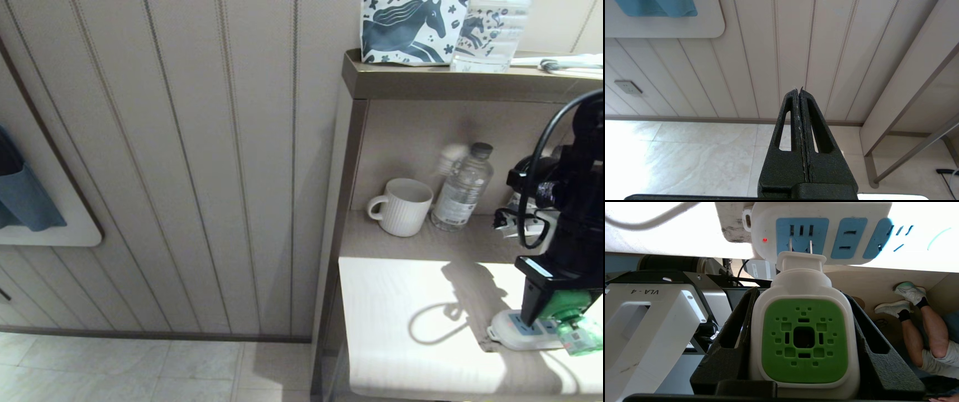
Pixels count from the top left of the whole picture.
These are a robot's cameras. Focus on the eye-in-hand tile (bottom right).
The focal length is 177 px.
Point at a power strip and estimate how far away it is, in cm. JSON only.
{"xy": [763, 219], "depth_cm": 13.0}
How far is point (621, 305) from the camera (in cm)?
35.8
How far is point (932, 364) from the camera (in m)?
1.278
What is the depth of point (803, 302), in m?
0.090
